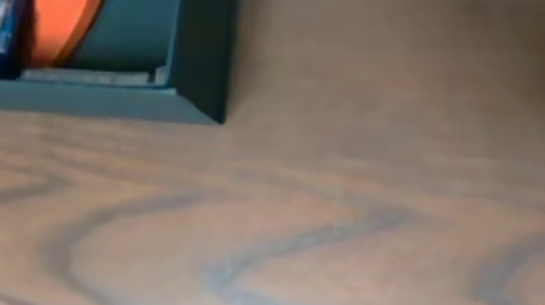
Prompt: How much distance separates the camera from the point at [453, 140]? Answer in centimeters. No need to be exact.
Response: about 35 centimeters

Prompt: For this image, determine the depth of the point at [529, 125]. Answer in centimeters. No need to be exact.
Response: about 34 centimeters

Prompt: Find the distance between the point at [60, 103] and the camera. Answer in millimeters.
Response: about 355 millimeters

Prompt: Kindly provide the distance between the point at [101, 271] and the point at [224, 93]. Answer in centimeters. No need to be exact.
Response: about 12 centimeters

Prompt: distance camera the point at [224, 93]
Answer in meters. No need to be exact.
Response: about 0.37 meters

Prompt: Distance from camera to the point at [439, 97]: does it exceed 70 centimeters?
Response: no

